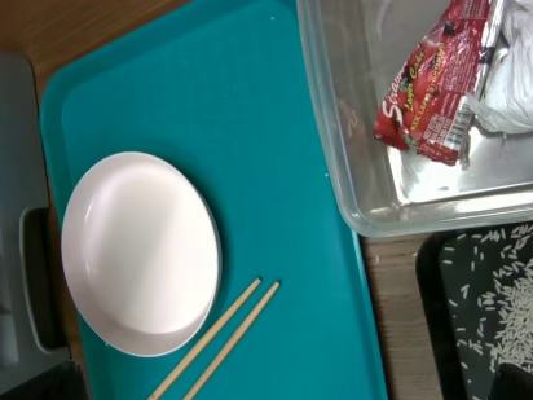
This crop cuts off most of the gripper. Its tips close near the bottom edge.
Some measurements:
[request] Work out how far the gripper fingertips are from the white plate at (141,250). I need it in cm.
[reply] roughly 34.0cm
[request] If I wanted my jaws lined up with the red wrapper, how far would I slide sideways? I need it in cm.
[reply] right 8.8cm
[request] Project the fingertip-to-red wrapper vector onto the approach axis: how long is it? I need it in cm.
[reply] roughly 20.6cm
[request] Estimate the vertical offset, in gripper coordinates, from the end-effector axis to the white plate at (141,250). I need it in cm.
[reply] down 11.3cm
